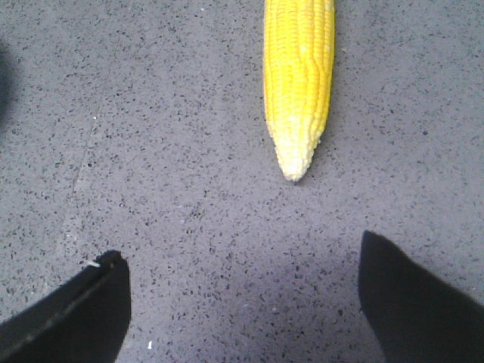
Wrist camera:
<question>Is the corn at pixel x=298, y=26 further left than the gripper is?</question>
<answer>no</answer>
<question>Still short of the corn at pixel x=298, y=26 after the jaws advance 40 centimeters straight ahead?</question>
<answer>no</answer>
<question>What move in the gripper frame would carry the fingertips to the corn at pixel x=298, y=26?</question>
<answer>right by 3.5 centimeters / up by 7.5 centimeters / forward by 16.9 centimeters</answer>
